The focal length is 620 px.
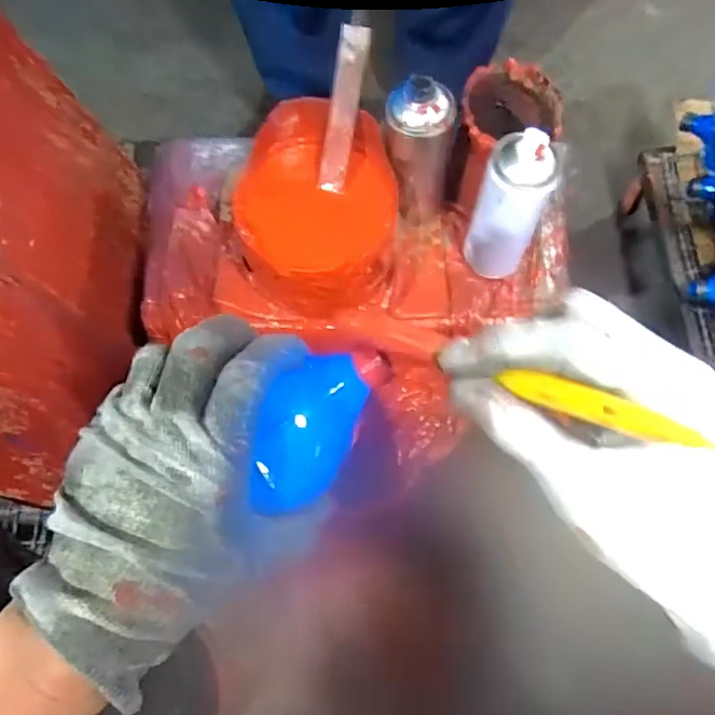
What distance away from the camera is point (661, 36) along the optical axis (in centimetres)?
114.6

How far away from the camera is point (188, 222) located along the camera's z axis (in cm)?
67.7

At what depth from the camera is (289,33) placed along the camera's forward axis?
2.888 ft

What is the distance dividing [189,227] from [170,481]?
0.475 metres

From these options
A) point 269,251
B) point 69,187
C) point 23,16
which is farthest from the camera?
point 23,16

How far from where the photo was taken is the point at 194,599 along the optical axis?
26.7cm

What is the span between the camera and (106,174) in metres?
0.792

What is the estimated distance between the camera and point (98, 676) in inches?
9.60

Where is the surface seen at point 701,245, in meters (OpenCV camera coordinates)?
(0.465, -0.152, 0.827)

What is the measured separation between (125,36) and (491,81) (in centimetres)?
79.7

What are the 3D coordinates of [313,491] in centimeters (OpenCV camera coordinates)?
(-2.3, 6.9, 31.7)

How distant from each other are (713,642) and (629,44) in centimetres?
119.7

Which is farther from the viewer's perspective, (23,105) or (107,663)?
(23,105)

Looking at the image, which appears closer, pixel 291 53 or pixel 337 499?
pixel 337 499

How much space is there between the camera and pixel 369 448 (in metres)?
0.752

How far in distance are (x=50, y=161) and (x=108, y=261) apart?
0.443 feet

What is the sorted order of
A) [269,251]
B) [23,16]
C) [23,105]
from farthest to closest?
[23,16]
[23,105]
[269,251]

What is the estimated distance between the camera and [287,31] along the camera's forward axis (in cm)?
87.7

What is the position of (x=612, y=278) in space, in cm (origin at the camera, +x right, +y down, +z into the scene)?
(39.6, -12.2, 95.4)

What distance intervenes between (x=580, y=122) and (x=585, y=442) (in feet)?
3.130

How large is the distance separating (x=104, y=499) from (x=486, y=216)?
1.455 feet

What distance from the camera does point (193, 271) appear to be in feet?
2.171

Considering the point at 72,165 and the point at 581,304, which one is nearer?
the point at 581,304
